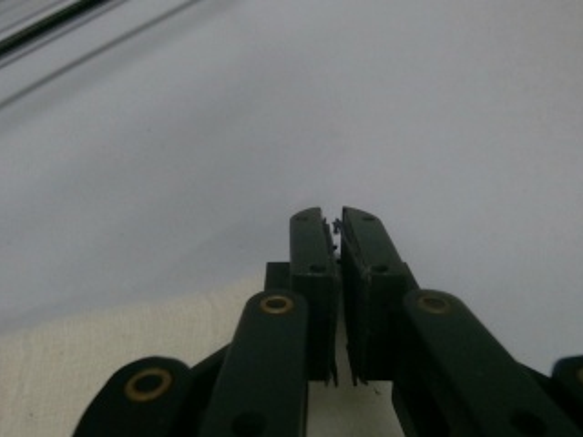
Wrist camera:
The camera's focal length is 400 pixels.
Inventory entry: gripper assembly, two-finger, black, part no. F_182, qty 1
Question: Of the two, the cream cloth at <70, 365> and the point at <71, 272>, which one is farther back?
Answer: The point at <71, 272>

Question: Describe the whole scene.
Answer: A dark two-fingered gripper with brass-coloured rings at its joints reaches up from the bottom of the view, its jaws nearly closed. Beyond it is a plain pale grey-white area, with cream woven fabric at the lower left. Dark and light diagonal lines cross the top left corner.

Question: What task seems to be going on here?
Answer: No clear task can be made out, as the gripper isn't visibly holding anything.

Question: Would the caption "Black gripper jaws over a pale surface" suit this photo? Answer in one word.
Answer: Yes

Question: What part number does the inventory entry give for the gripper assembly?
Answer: The part number given is F_182.

